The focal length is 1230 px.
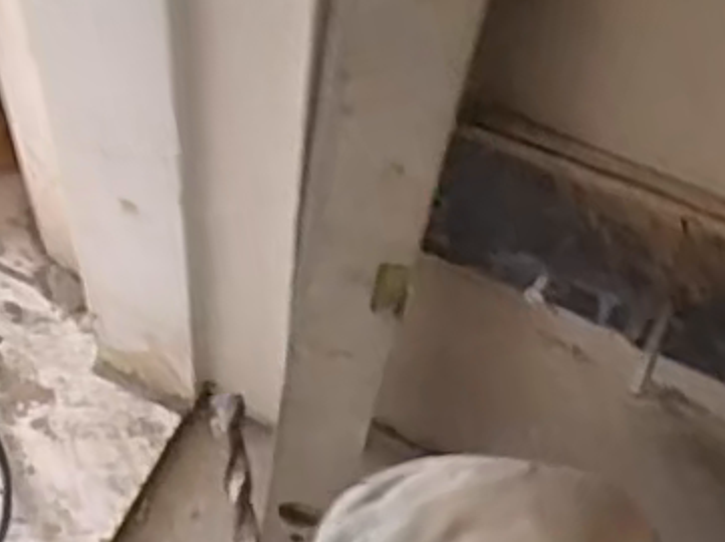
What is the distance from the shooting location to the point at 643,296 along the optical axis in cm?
54.0

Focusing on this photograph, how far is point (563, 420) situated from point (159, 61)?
12.93 inches

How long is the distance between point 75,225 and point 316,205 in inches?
8.16

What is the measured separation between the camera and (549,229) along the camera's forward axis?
1.714 ft

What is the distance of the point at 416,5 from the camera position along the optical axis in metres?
0.418

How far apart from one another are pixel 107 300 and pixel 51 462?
0.125 metres

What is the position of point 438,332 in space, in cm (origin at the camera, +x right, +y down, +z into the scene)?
(4.2, 3.4, 68.6)

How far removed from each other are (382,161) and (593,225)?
0.314 feet

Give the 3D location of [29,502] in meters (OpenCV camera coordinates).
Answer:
(-0.211, 0.147, 0.756)

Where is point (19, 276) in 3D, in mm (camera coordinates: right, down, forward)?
(-239, 3, 839)

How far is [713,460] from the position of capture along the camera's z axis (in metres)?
0.647

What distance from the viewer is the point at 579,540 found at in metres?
0.481

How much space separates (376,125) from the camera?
0.466m

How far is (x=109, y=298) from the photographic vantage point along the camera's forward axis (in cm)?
72.3

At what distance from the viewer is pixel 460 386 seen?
2.407 ft

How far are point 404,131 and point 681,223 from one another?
11.7 cm

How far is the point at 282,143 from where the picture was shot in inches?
20.95

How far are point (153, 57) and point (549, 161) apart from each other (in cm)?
16.3
